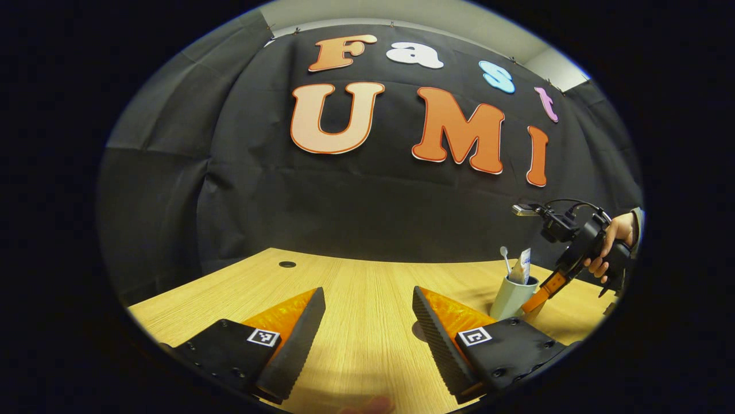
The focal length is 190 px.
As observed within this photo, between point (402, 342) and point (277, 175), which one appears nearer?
point (402, 342)

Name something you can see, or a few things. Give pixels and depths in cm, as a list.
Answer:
- desktop [287, 264]: 52.3 cm
- coaster [416, 331]: 25.8 cm
- cup [510, 296]: 23.5 cm
- black cloth wall [356, 207]: 59.6 cm

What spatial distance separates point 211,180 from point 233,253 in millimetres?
304

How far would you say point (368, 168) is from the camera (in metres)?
0.570

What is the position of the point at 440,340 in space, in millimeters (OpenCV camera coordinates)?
(38, 76, 67)

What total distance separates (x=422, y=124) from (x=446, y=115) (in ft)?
0.360

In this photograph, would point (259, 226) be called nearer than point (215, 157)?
No

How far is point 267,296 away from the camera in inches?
12.80

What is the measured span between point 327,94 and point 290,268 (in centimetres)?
67.6

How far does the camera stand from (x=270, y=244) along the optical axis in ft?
2.060

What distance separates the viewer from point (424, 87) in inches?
19.94

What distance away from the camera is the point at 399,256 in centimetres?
63.2

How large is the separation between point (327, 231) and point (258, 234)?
0.903 feet

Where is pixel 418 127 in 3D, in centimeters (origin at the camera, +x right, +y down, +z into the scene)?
(17.1, -31.8, 53.9)

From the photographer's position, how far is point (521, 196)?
22.84 inches

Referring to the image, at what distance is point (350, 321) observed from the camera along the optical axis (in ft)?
0.947

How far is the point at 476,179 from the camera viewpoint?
1.877 ft

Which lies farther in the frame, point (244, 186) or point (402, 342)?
point (244, 186)
